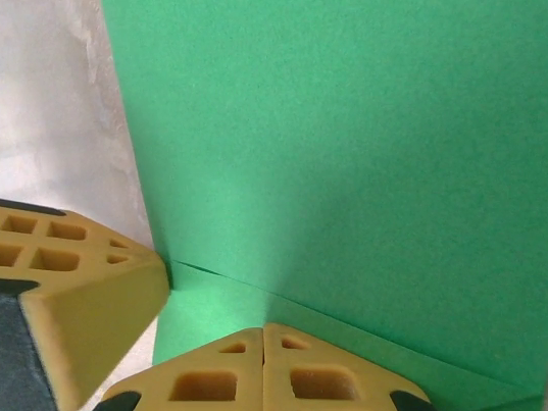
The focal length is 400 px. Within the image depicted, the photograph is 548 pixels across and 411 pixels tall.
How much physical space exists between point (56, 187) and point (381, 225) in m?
0.159

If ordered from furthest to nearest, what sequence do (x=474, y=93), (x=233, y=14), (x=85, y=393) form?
(x=85, y=393)
(x=233, y=14)
(x=474, y=93)

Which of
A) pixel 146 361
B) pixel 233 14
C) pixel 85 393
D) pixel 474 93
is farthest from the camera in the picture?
pixel 146 361

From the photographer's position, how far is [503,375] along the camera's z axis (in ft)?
0.188

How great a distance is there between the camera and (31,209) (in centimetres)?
11.7

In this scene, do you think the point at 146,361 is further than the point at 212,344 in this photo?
Yes

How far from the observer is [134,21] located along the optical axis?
0.095 meters

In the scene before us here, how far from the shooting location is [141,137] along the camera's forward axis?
10.8cm

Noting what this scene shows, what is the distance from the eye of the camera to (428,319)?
63 millimetres

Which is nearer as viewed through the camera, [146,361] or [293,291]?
[293,291]

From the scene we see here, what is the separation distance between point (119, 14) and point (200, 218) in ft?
0.180

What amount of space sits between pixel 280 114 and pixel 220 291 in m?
0.052

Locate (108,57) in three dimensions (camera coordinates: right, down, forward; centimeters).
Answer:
(-4.5, -4.1, 10.8)

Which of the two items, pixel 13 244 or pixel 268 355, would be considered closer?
pixel 268 355

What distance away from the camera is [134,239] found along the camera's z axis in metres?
0.132

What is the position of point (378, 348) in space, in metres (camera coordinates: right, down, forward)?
(0.018, 0.025, 0.072)

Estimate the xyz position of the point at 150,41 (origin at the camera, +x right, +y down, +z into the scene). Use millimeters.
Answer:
(-29, -38, 92)

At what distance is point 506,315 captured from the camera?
0.179 ft

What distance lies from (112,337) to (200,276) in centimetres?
2.6

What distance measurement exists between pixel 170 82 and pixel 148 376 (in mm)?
62

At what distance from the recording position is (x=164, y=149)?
0.101 m

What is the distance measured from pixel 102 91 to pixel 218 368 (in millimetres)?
87

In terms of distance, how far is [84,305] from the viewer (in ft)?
0.294
